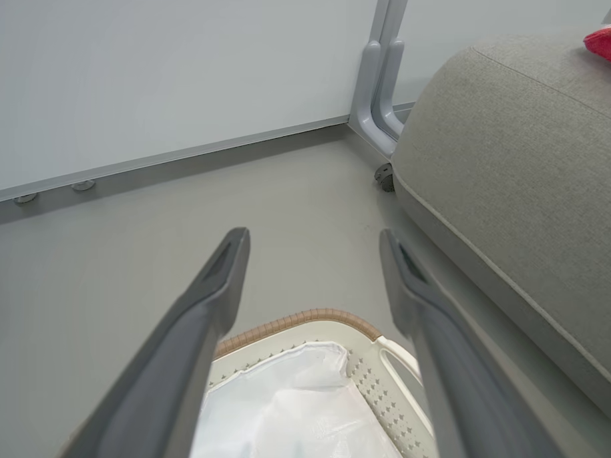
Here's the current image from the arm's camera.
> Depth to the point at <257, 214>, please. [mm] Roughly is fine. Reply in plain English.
It's about 614 mm away.
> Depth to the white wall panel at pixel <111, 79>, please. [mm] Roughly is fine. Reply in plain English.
It's about 451 mm away.
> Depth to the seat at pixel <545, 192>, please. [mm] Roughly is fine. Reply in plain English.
It's about 355 mm away.
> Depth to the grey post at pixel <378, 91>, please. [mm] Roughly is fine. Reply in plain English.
It's about 740 mm away.
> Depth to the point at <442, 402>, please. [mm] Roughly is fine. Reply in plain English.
It's about 65 mm away.
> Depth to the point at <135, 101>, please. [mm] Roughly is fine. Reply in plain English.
It's about 490 mm away.
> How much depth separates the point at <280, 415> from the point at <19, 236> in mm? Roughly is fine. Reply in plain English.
My estimate is 161 mm.
